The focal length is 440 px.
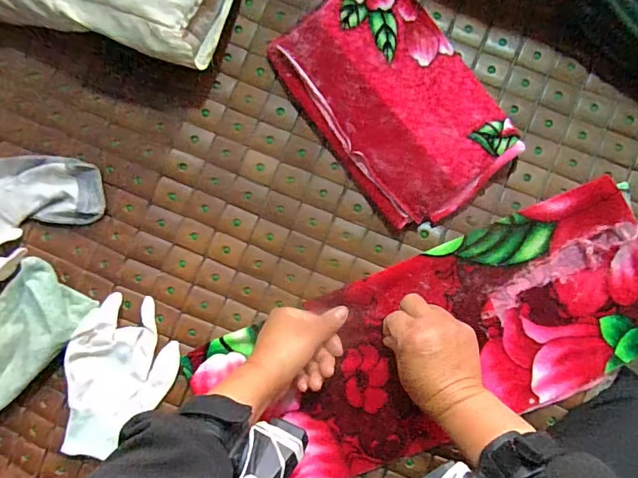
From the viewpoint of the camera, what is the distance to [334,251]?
0.47m

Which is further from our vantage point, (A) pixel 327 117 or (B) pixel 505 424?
(A) pixel 327 117

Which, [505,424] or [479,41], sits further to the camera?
[479,41]

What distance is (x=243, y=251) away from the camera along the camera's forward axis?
48.2 cm

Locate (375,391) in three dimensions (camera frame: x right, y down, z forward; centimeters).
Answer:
(5.7, 15.4, 42.7)

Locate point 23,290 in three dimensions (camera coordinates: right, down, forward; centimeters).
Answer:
(-30.5, 5.7, 49.1)

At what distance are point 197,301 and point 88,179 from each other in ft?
0.57

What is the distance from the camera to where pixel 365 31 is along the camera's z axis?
45.9cm

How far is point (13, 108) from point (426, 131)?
1.468 ft

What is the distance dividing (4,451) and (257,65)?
491mm

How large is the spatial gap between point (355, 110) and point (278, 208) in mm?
127

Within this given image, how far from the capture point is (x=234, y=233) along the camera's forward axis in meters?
0.49

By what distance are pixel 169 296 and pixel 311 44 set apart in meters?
0.30

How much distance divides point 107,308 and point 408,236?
0.32 metres

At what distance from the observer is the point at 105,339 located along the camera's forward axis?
0.47 m

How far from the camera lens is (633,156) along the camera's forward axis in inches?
16.93

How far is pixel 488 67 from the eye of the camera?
0.47 m

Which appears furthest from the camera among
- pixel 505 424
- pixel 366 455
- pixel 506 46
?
pixel 506 46

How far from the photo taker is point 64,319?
0.47m

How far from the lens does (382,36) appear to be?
456 millimetres

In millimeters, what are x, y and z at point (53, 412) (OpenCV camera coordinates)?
(-281, 187, 487)

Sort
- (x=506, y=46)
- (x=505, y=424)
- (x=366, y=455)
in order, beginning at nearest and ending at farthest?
1. (x=505, y=424)
2. (x=366, y=455)
3. (x=506, y=46)
